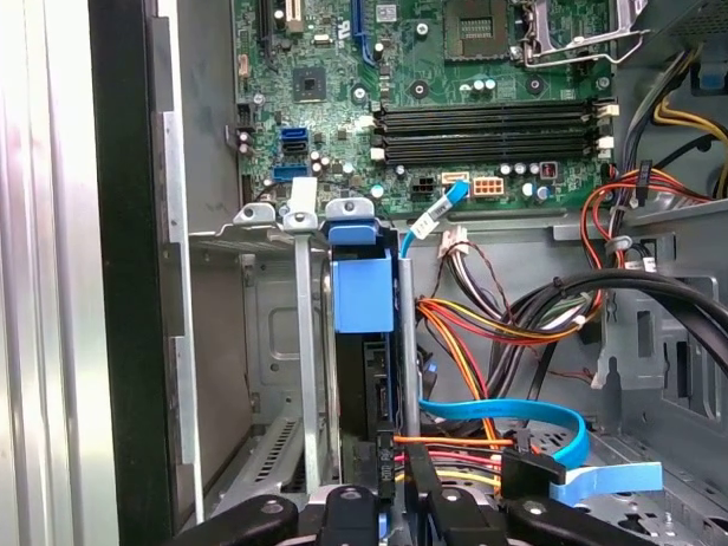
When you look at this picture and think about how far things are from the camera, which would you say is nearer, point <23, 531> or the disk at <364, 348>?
disk at <364, 348>
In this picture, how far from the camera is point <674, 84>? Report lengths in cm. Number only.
28.5
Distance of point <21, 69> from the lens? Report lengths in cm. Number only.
33.0
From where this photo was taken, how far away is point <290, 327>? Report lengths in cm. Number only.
32.3
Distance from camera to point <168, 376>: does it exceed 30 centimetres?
No.
